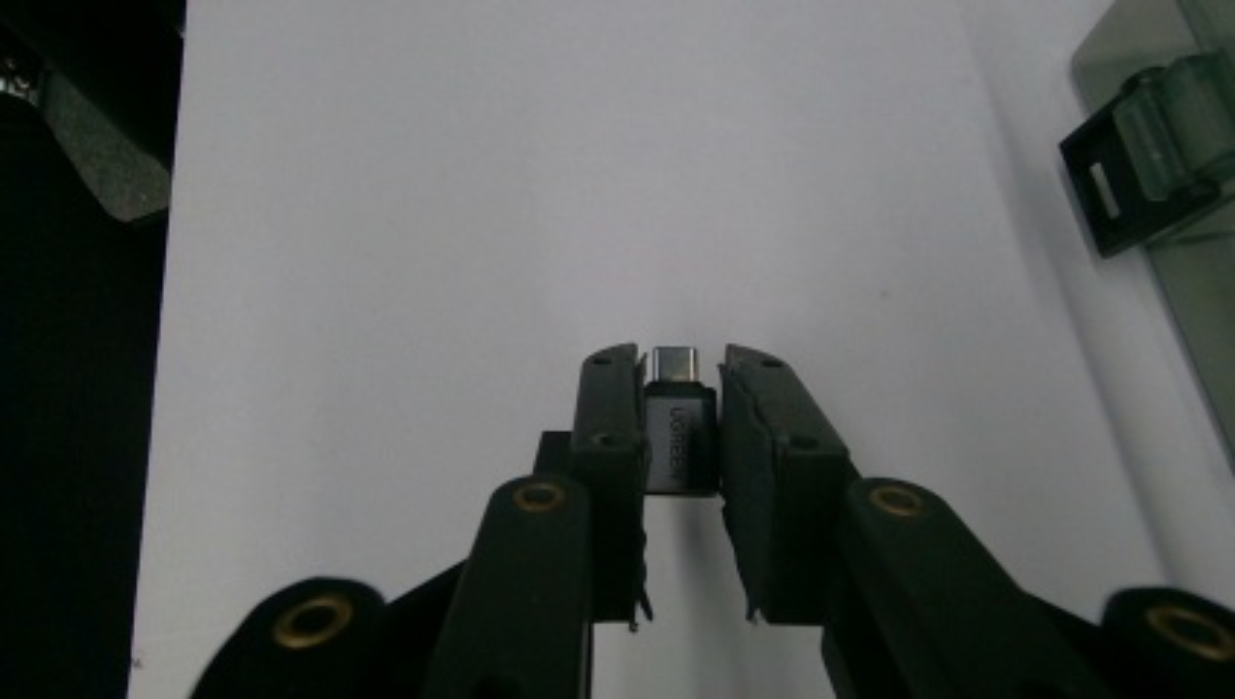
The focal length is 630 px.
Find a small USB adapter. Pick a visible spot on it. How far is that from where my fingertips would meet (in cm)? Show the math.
Where the fingertips would meet: at (666, 397), depth ≈ 11.2 cm
Small USB adapter: at (680, 400), depth ≈ 9.1 cm
Forward = object depth - fingertip depth = 9.1 - 11.2 = -2.1 cm
Right of the fingertips ≈ 0.0 cm
Down from the fingertips ≈ -0.1 cm
Straight-line distance = √(forward² + right² + down²) = √((-2.1)² + 0.0² + (-0.1)²) = 2.1 cm
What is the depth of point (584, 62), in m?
0.164
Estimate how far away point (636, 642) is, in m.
0.125
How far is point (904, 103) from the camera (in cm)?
15.1
